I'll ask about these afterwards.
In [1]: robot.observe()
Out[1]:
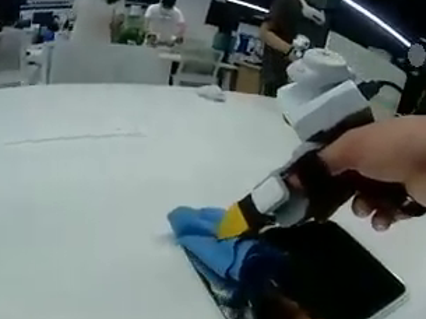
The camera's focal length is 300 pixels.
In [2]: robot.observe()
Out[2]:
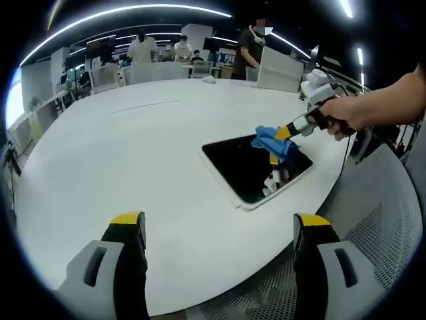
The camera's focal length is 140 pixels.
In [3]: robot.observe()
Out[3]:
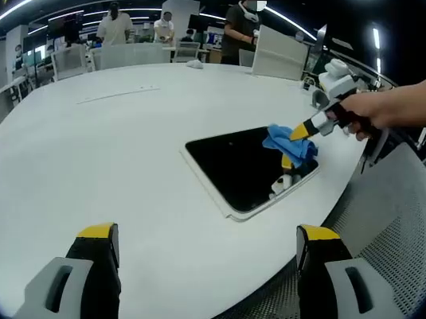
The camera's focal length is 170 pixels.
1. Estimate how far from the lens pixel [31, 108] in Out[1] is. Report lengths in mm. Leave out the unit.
772
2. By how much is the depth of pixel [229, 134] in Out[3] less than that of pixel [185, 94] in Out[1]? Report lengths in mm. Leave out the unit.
735
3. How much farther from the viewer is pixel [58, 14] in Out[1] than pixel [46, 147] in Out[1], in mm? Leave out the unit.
3479
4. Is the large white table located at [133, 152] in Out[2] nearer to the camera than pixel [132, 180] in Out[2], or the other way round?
pixel [132, 180] in Out[2]
